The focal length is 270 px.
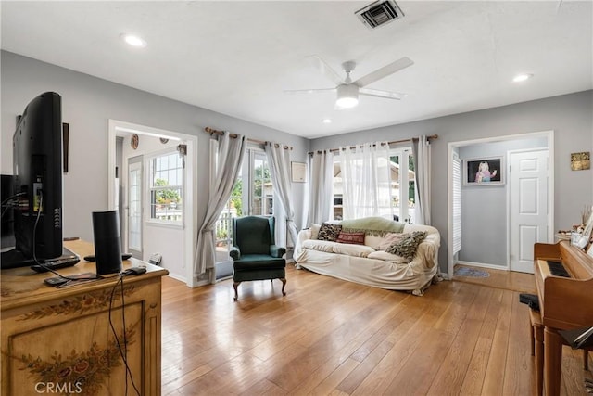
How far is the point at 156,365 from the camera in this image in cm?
121

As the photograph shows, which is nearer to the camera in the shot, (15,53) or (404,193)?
(15,53)

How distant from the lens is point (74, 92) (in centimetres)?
274

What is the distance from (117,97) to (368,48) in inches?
108

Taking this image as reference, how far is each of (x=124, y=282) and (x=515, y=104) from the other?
479 cm

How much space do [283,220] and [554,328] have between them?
13.7ft

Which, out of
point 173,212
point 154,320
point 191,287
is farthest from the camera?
point 173,212

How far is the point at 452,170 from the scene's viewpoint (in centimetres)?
422

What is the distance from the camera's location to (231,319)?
279 cm

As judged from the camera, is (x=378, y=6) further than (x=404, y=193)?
No

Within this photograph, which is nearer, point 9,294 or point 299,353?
point 9,294

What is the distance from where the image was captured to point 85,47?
2.33 meters

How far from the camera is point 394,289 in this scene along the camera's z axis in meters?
3.66

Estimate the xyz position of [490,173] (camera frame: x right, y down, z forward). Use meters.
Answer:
(3.51, -0.44, 4.86)

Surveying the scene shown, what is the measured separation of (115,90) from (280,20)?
2194 mm

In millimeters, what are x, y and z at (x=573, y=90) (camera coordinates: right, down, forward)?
(3326, -1293, 3234)

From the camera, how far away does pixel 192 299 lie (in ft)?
11.0

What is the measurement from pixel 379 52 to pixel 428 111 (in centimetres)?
206

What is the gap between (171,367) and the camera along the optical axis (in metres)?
2.00

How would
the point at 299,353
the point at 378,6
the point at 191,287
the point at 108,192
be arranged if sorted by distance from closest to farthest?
the point at 378,6 < the point at 299,353 < the point at 108,192 < the point at 191,287

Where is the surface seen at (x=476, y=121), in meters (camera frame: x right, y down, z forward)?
(2.66, -1.14, 3.97)

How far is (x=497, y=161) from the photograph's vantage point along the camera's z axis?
15.7ft

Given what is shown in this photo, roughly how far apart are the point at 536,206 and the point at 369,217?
8.92 ft
